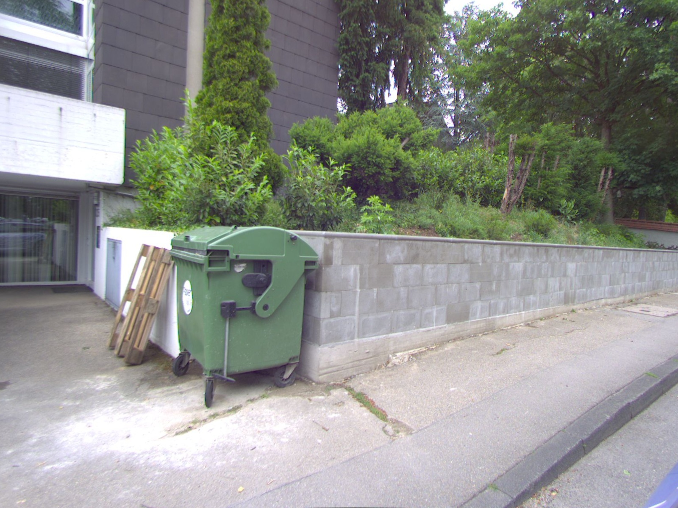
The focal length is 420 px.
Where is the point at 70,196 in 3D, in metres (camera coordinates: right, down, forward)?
(-6.07, -1.25, 9.80)

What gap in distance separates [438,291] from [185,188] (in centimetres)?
319

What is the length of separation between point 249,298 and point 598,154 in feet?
52.2

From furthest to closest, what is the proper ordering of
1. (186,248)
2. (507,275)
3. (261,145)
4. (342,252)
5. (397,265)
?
(507,275)
(261,145)
(397,265)
(342,252)
(186,248)

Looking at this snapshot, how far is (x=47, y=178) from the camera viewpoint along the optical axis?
295 inches

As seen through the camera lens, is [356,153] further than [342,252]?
Yes

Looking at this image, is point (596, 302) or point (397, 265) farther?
point (596, 302)

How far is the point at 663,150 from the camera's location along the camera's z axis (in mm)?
16167

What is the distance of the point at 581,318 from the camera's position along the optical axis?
6.99 m

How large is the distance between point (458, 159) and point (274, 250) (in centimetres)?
955

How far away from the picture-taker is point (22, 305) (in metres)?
7.23

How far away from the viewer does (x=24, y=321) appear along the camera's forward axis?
6.18 metres

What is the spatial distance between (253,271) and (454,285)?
287 cm

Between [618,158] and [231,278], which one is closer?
[231,278]

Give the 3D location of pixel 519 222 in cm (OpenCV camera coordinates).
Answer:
(449, -76, 1023)

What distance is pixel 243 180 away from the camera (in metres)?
5.38

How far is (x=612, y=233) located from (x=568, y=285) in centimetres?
899

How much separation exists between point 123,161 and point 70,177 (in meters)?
0.90

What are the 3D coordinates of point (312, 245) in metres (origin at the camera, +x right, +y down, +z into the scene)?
(-0.23, -0.07, 3.83)

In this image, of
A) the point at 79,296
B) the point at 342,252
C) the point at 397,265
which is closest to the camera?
the point at 342,252

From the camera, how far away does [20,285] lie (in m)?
9.27

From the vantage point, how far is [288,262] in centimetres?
367

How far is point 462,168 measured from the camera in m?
11.3
